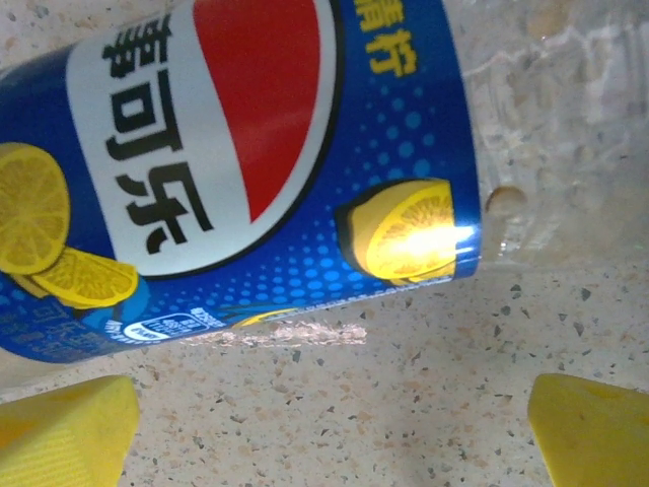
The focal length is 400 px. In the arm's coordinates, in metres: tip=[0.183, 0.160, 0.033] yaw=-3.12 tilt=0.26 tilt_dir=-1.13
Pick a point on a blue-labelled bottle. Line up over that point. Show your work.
Blue-labelled bottle: pixel (255, 172)
Going straight down, the gripper lands at: (340, 344)
Gap right in the picture: about -0.005 m
Gap up in the picture: about 0.052 m
Picture right, in the arm's axes = (cos(yaw), sin(yaw)) = (cos(-3.12), sin(-3.12)) = (-1.000, -0.022)
Picture up, in the arm's axes = (-sin(yaw), cos(yaw)) = (0.022, -1.000)
Move = gap right * picture right + gap up * picture up = -0.005 * (-1.000, -0.022) + 0.052 * (0.022, -1.000) = (0.006, -0.052) m
Target = tip + move = (0.183, 0.160) + (0.006, -0.052) = (0.189, 0.108) m
Distance to move = sqrt(0.006^2 + (-0.052)^2) = 0.052 m
Lined up before moving (within 0.02 m)? 0.052 >= 0.02, so no
